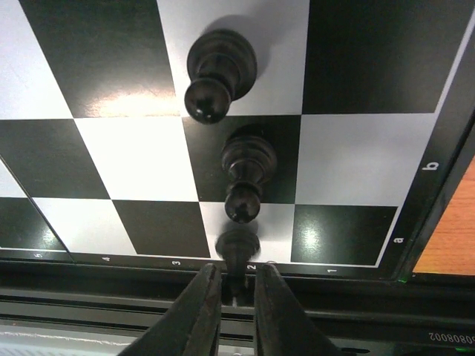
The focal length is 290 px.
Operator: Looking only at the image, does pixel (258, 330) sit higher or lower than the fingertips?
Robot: lower
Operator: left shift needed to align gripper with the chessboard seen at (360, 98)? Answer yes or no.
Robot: no
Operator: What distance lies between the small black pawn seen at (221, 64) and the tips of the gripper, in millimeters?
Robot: 68
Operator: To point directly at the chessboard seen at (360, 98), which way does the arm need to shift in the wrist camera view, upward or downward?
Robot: up
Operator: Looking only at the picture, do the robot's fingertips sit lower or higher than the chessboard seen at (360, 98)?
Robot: lower
